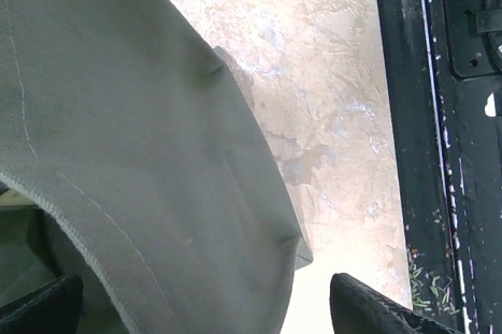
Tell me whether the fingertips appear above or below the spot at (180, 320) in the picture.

The fingertips appear above the spot at (180, 320) in the picture.

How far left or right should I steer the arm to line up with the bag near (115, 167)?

3.1 cm to the left, more or less.

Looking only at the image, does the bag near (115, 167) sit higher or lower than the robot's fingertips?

In the image, the bag near (115, 167) appears higher than the robot's fingertips.

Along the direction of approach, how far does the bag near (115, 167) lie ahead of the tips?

Around 3.0 cm forward.

